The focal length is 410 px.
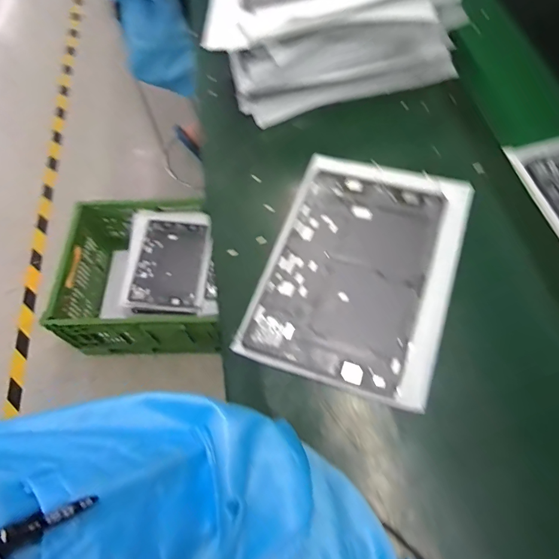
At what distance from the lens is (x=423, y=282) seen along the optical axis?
1.472 ft

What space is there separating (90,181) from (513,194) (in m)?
1.509

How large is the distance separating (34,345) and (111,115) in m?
0.965

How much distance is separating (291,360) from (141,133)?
143.2 cm

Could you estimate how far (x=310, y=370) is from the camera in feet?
1.381

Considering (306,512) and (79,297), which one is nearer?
(306,512)

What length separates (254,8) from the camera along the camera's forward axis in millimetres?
502

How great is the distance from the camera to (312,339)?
17.11 inches

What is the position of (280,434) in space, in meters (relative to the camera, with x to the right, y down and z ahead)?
(0.001, 0.115, 0.307)

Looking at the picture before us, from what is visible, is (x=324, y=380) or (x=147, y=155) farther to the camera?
(x=147, y=155)

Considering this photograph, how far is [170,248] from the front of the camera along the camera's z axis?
1149 mm

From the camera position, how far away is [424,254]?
1.526 ft

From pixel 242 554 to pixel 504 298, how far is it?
44.9 centimetres

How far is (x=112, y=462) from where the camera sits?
0.756 feet

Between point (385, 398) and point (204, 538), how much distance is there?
206 mm

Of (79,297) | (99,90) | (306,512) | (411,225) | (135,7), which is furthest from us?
(99,90)

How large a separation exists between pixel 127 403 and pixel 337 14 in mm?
480

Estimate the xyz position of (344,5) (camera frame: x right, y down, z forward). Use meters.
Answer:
(0.076, -0.321, 0.481)

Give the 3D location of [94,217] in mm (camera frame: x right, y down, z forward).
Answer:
(-555, -186, 1236)

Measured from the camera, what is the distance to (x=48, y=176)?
1.652m

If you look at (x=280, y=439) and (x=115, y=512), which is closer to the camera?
(x=115, y=512)

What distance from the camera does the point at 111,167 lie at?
1.606 m

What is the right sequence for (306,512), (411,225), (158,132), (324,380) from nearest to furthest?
(306,512) → (324,380) → (411,225) → (158,132)
